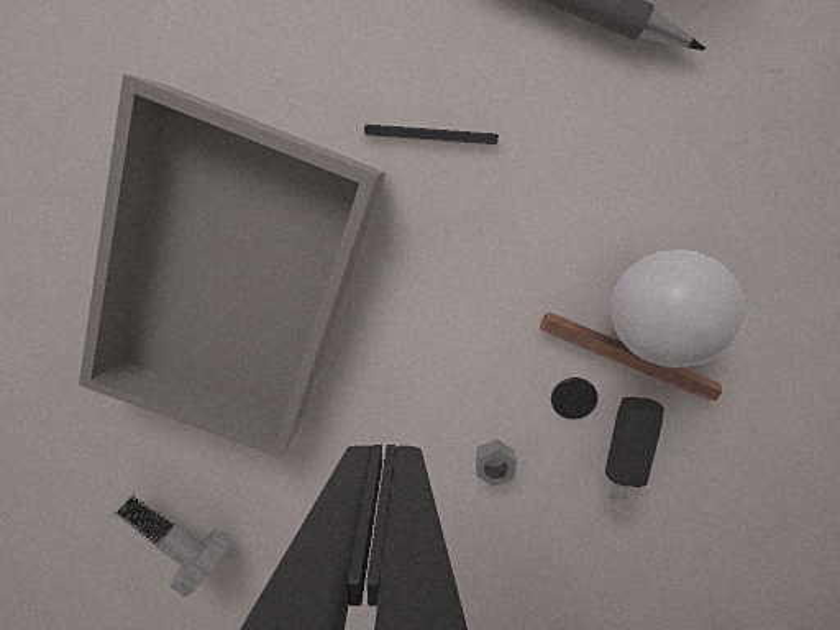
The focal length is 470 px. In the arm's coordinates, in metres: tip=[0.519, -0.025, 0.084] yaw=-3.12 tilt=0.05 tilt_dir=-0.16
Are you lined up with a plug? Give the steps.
Plug: at (632, 451)
Where the gripper would land: (414, 326)
Offset right in the picture: about 0.089 m
Offset up in the picture: about -0.047 m
Picture right, in the arm's axes = (cos(yaw), sin(yaw)) = (cos(-3.12), sin(-3.12)) = (-1.000, -0.022)
Picture up, in the arm's axes = (-sin(yaw), cos(yaw)) = (0.022, -1.000)
Move = offset right * picture right + offset up * picture up = 0.089 * (-1.000, -0.022) + (-0.047) * (0.022, -1.000) = (-0.090, 0.045) m
Target = tip + move = (0.519, -0.025) + (-0.090, 0.045) = (0.429, 0.020) m
Distance to move = sqrt((-0.090)^2 + 0.045^2) = 0.101 m
Lined up (within 0.02 m)? 0.101 >= 0.02, so no
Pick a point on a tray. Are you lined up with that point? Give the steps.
Tray: at (220, 264)
Where the gripper would land: (414, 326)
Offset right in the picture: about -0.075 m
Offset up in the picture: about 0.026 m
Picture right, in the arm's axes = (cos(yaw), sin(yaw)) = (cos(-3.12), sin(-3.12)) = (-1.000, -0.022)
Picture up, in the arm's axes = (-sin(yaw), cos(yaw)) = (0.022, -1.000)
Move = offset right * picture right + offset up * picture up = -0.075 * (-1.000, -0.022) + 0.026 * (0.022, -1.000) = (0.076, -0.024) m
Target = tip + move = (0.519, -0.025) + (0.076, -0.024) = (0.595, -0.049) m
Distance to move = sqrt(0.076^2 + (-0.024)^2) = 0.080 m
Lined up (within 0.02 m)? 0.080 >= 0.02, so no
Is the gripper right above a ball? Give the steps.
Ball: at (676, 309)
Where the gripper would land: (414, 326)
Offset right in the picture: about 0.083 m
Offset up in the picture: about 0.021 m
Picture right, in the arm's axes = (cos(yaw), sin(yaw)) = (cos(-3.12), sin(-3.12)) = (-1.000, -0.022)
Picture up, in the arm's axes = (-sin(yaw), cos(yaw)) = (0.022, -1.000)
Move = offset right * picture right + offset up * picture up = 0.083 * (-1.000, -0.022) + 0.021 * (0.022, -1.000) = (-0.083, -0.023) m
Target = tip + move = (0.519, -0.025) + (-0.083, -0.023) = (0.436, -0.048) m
Distance to move = sqrt((-0.083)^2 + (-0.023)^2) = 0.086 m
Lined up (within 0.02 m)? 0.086 >= 0.02, so no
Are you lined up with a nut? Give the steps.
Nut: at (496, 471)
Where the gripper would land: (414, 326)
Offset right in the picture: about 0.037 m
Offset up in the picture: about -0.066 m
Picture right, in the arm's axes = (cos(yaw), sin(yaw)) = (cos(-3.12), sin(-3.12)) = (-1.000, -0.022)
Picture up, in the arm's axes = (-sin(yaw), cos(yaw)) = (0.022, -1.000)
Move = offset right * picture right + offset up * picture up = 0.037 * (-1.000, -0.022) + (-0.066) * (0.022, -1.000) = (-0.038, 0.065) m
Target = tip + move = (0.519, -0.025) + (-0.038, 0.065) = (0.481, 0.040) m
Distance to move = sqrt((-0.038)^2 + 0.065^2) = 0.075 m
Lined up (within 0.02 m)? 0.075 >= 0.02, so no
